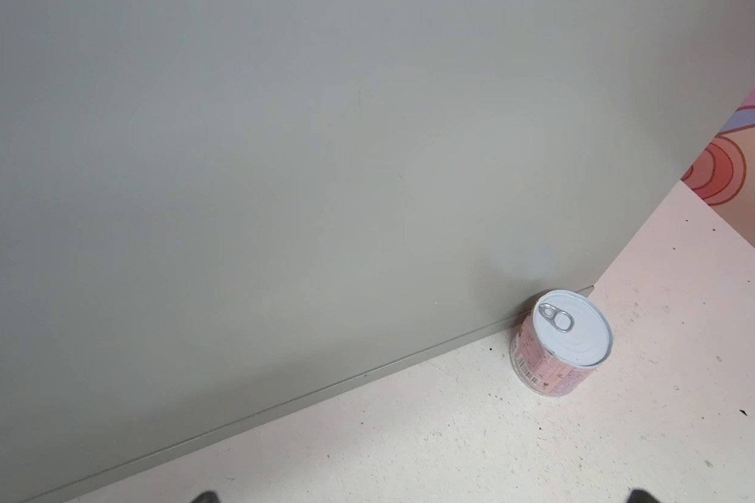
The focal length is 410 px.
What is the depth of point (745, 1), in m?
0.203
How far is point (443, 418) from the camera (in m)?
0.360
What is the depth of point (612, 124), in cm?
23.2
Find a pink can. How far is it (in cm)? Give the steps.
Position in the image: (564, 339)
Endpoints: (521, 379), (595, 306)
Size in the image = sqrt((595 - 521)^2 + (379 - 306)^2) = 104 px
Physical size: about 9.4 cm
Depth = focal length * physical size / size in the image = 410 * 9.4 / 104 = 37.1 cm
